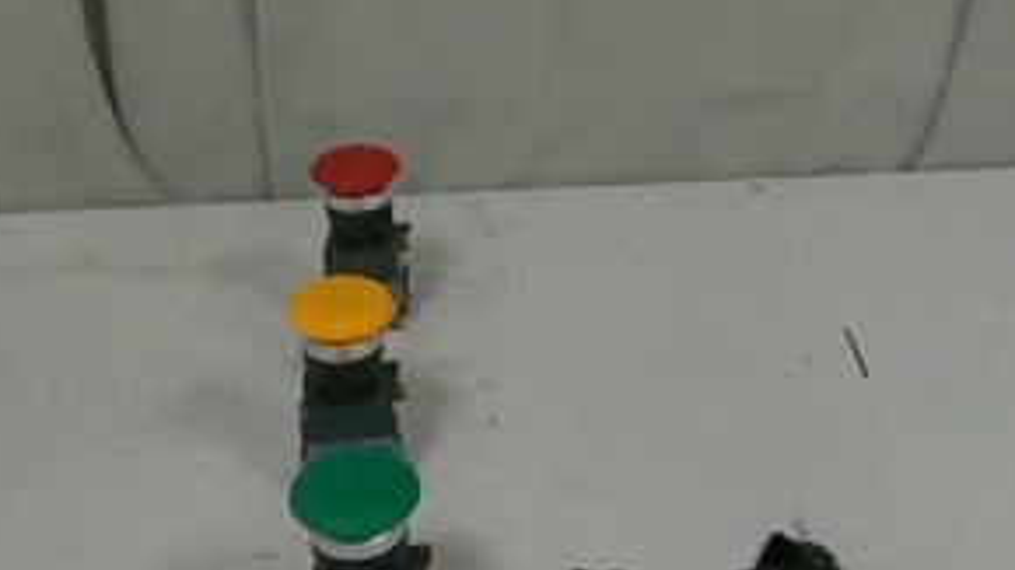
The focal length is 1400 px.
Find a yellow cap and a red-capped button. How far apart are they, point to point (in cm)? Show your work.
Yellow cap: pixel (337, 309), depth ~ 49.0 cm
Red-capped button: pixel (351, 169), depth ~ 58.7 cm
Difference in the image plane ~ 5.7 cm
Depth difference = 58.7 - 49.0 = 9.7 cm
Straight-line distance = sqrt(difference in the image plane**2 + depth difference**2) = sqrt(5.7**2 + 9.7**2) = 11.3 cm
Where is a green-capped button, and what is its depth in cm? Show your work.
Pixel: (351, 494)
Edge pixels: (292, 493), (418, 493)
Span in the image = 418 - 292 = 126 px
True span ~ 3.7 cm
Depth = focal length * true span / span in the image = 1400 * 3.7 / 126 = 41.1 cm
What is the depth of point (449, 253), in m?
0.671
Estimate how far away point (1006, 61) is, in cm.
68.8
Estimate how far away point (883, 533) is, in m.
0.497
